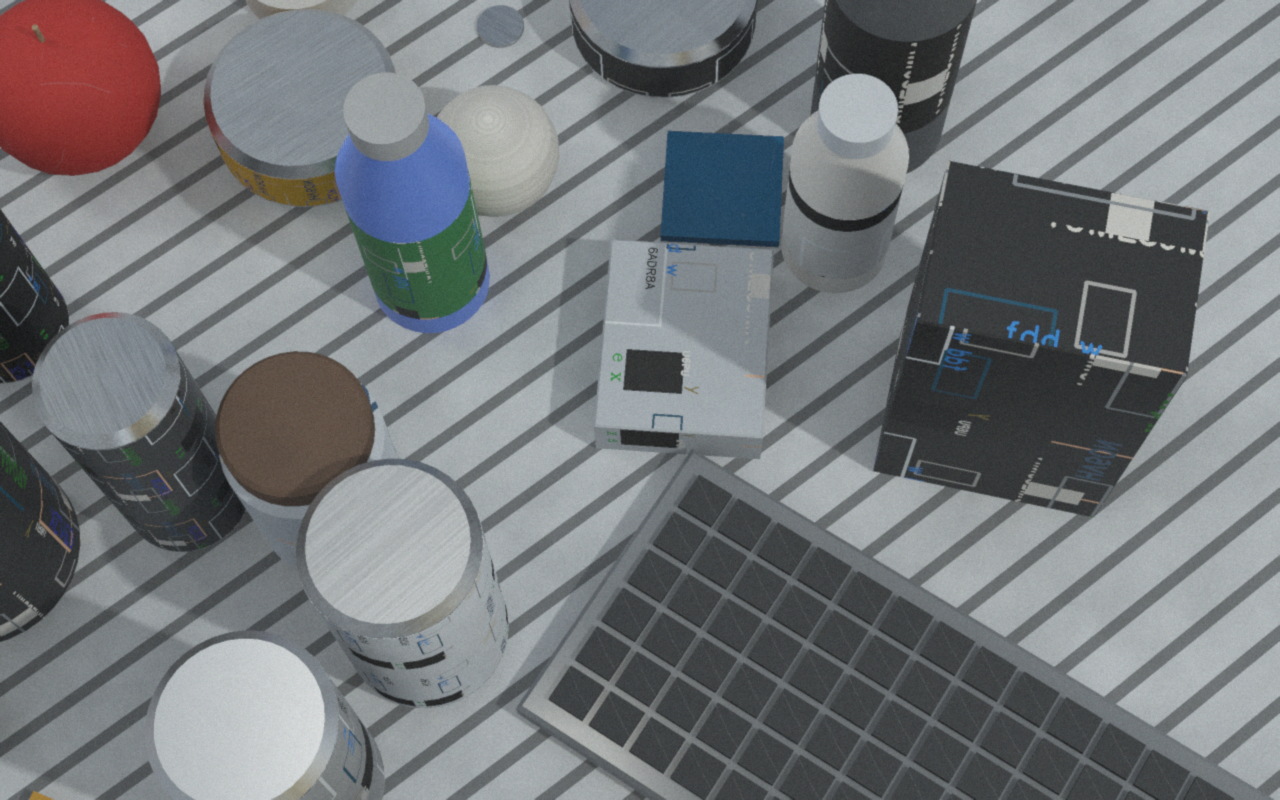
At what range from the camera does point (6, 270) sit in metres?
0.77

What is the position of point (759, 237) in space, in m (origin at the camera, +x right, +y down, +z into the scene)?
(0.052, -0.071, 0.849)

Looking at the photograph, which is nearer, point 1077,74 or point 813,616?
point 813,616

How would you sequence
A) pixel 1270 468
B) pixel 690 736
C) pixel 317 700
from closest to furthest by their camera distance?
1. pixel 317 700
2. pixel 690 736
3. pixel 1270 468

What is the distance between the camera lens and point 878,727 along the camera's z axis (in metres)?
0.76

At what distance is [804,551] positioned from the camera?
0.79 metres

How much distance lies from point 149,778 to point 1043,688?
0.36 meters

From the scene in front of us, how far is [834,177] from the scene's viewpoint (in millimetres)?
759

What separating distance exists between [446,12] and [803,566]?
31.4 cm

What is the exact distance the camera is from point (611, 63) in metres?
0.86

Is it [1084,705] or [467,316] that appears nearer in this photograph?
[1084,705]

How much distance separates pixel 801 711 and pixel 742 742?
2.6cm

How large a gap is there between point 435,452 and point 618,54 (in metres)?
0.19

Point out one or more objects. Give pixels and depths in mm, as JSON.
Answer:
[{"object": "ball", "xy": [504, 147], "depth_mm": 813}, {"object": "bottle", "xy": [411, 206], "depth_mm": 738}]

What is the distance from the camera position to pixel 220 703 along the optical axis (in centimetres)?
66.0

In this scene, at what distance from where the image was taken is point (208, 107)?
33.30 inches

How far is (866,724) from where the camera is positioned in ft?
2.49

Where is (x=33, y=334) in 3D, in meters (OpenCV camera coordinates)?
(-0.253, -0.027, 0.809)
